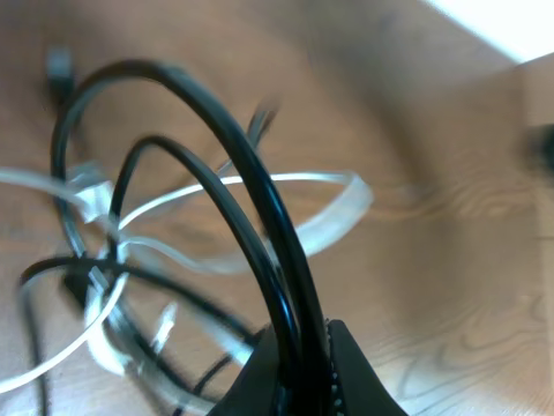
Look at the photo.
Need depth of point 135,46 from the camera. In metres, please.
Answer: 0.294 m
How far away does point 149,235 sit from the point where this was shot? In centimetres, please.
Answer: 28.9 cm
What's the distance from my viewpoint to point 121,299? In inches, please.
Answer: 10.8 in
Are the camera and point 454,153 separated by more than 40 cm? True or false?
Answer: true
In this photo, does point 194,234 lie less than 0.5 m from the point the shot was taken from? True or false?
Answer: true
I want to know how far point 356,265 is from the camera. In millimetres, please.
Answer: 425 mm
